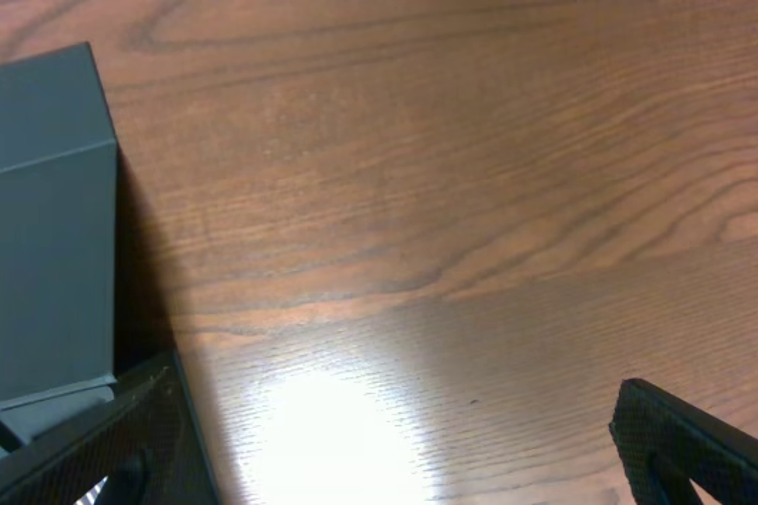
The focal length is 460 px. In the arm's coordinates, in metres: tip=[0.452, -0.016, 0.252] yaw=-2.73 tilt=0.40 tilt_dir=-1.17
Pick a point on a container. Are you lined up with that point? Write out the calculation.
Container: pixel (25, 211)
Where the gripper would land: (393, 284)
Offset right in the picture ≈ -0.271 m
Offset up in the picture ≈ 0.054 m
Picture right, in the arm's axes = (cos(yaw), sin(yaw)) = (cos(-2.73), sin(-2.73)) = (-0.916, -0.400)
Picture up, in the arm's axes = (-sin(yaw), cos(yaw)) = (0.400, -0.916)
Move = offset right × picture right + offset up × picture up = -0.271 × (-0.916, -0.400) + 0.054 × (0.400, -0.916) = (0.270, 0.059) m
Target = tip + move = (0.452, -0.016) + (0.270, 0.059) = (0.722, 0.043) m
Length of the move = √(0.270² + 0.059²) = 0.276 m
Lined up (within 0.02 m)? 0.276 ≥ 0.02, so no
